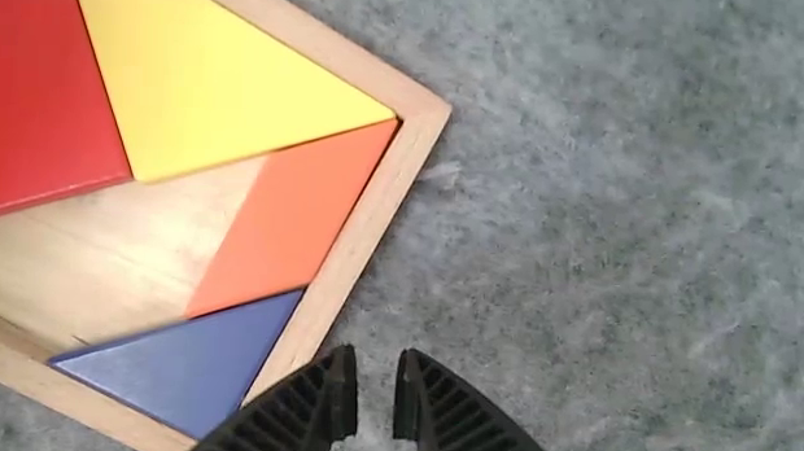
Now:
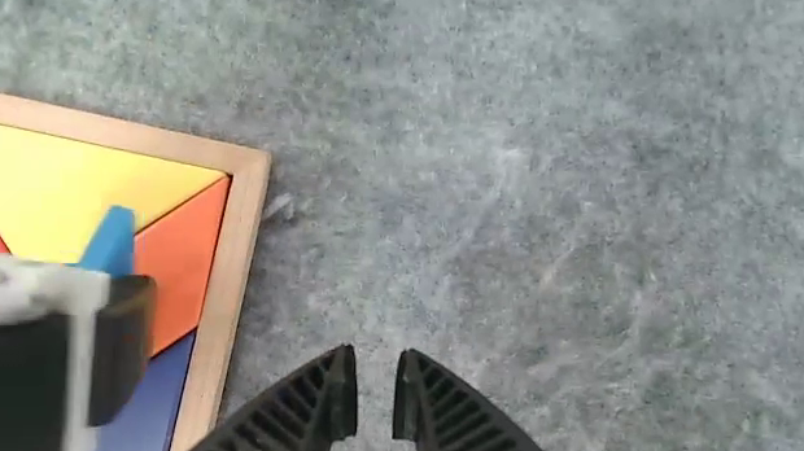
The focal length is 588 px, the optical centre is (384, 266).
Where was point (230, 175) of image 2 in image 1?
[400, 118]
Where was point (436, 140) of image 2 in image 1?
[636, 154]
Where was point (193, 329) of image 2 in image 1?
[305, 284]
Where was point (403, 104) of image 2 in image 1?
[613, 98]
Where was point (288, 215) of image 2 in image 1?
[446, 185]
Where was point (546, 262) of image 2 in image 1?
[700, 328]
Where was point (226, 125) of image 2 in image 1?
[407, 52]
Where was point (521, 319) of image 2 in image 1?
[652, 380]
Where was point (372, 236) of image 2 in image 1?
[527, 238]
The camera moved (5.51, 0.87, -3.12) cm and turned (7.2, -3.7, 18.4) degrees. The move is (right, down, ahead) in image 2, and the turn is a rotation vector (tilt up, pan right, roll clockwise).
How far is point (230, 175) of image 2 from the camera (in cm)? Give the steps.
In image 1: (400, 118)
Lens distortion: small
Corrected for the turn = (400, 118) rotated by (-7.2, 3.7, -18.4) degrees = (402, 190)
Shift in x = 402 − 230 = 172 px
Pixels from centre = 402 − 384 = 18 px
Depth = (focal length × move right − pixels from centre × move ahead) ÷ shift = (588 × 5.51 − 18 × (-3.12)) ÷ 172 = (3239.88 − (-56.16)) ÷ 172 = 3296.04 ÷ 172 = 19.2 cm
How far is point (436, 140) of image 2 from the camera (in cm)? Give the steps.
In image 1: (636, 154)
Lens distortion: small
Corrected for the turn = (636, 154) rotated by (-7.2, 3.7, -18.4) degrees = (638, 146)
Shift in x = 638 − 436 = 202 px
Pixels from centre = 638 − 384 = 254 px
Depth = (focal length × move right − pixels from centre × move ahead) ÷ shift = (588 × 5.51 − 254 × (-3.12)) ÷ 202 = (3239.88 − (-792.48)) ÷ 202 = 4032.36 ÷ 202 = 20.0 cm
